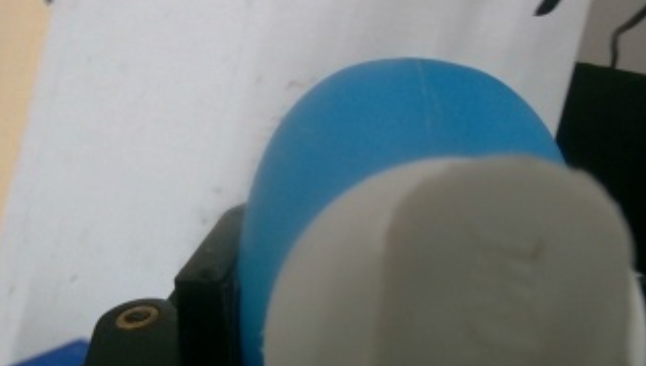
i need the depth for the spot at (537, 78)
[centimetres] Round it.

39 centimetres, roughly.

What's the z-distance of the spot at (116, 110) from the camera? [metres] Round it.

The camera is 0.46 metres from the spot at (116, 110).

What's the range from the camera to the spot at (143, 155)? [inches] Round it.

Estimated at 18 inches.

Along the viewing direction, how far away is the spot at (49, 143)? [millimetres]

It's 476 millimetres away.

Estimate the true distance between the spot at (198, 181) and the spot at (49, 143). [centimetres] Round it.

17 centimetres

